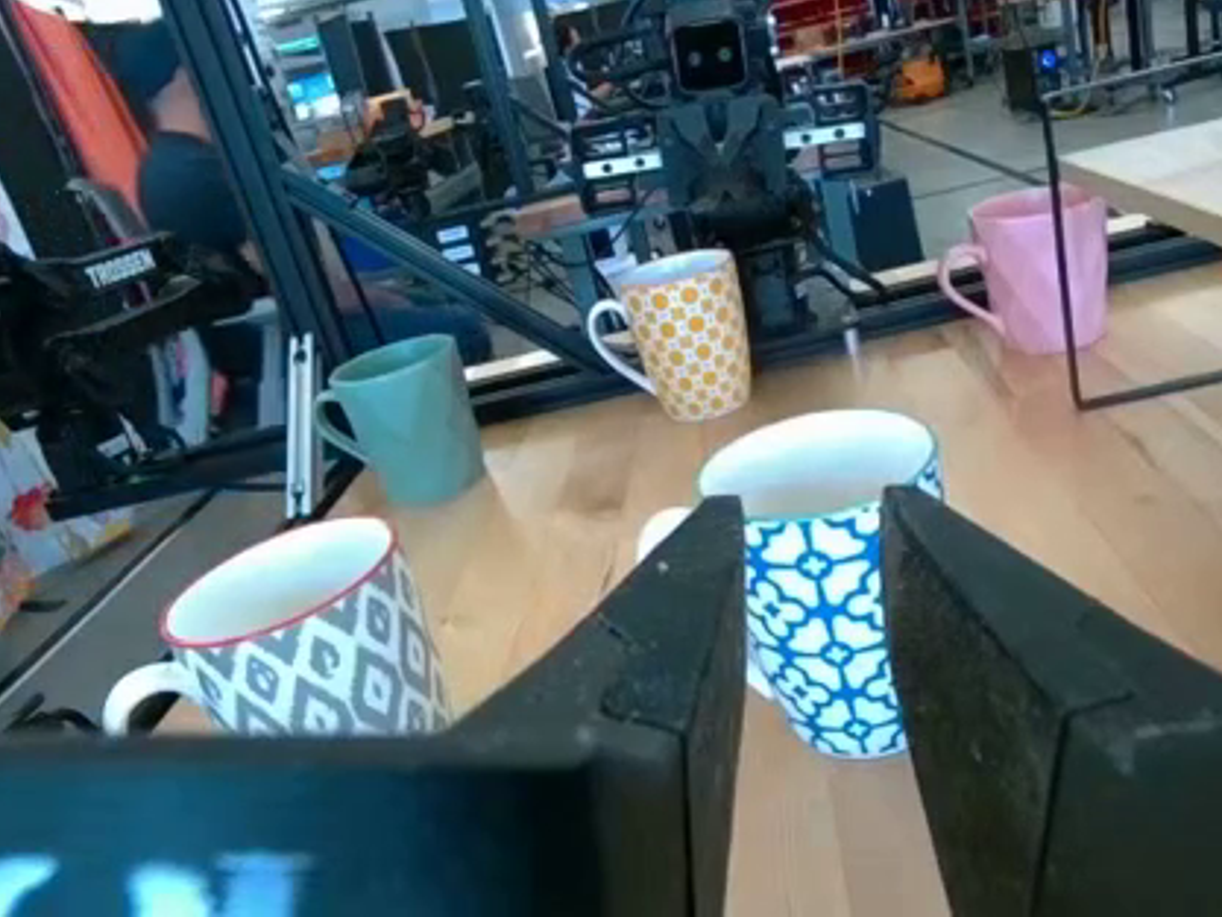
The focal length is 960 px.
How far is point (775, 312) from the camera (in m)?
0.756
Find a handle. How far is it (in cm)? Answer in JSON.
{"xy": [608, 303], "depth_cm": 68.8}
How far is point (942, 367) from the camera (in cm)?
66.2
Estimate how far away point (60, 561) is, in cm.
288.2
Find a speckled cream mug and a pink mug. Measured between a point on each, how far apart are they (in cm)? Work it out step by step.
Speckled cream mug: at (678, 291), depth ≈ 64.6 cm
Pink mug: at (1012, 218), depth ≈ 66.7 cm
Offset in the image plane ≈ 23.9 cm
Depth offset = 66.7 − 64.6 = 2.1 cm
Straight-line distance = √(offset in the image plane² + depth offset²) = √(23.9² + 2.1²) = 24.0 cm
